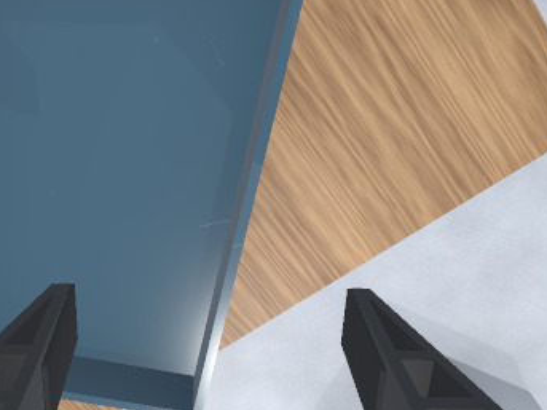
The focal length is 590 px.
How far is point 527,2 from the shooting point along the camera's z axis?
7.69 inches

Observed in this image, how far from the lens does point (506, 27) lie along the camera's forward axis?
19.8 centimetres

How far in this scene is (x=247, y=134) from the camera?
0.661 ft

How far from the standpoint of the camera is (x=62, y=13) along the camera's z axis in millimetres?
177

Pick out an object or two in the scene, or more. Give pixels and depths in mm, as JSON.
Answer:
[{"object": "tray", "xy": [70, 125], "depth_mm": 193}]

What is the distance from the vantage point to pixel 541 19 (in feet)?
0.651

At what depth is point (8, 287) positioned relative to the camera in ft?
0.713

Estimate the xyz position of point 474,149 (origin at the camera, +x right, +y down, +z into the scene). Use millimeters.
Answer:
(69, -20, 216)

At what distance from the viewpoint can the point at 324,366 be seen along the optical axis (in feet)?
0.825

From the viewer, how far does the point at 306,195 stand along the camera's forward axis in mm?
217

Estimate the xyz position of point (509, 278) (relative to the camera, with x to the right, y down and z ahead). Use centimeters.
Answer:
(8.8, 2.6, 24.2)
